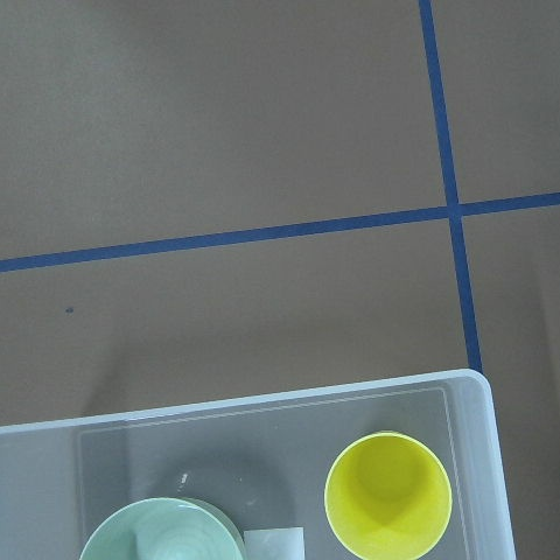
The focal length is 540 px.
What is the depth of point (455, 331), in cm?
42.5
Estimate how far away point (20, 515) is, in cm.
42.1
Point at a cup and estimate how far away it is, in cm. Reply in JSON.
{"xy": [389, 490], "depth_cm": 40.7}
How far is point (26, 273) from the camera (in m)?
0.447
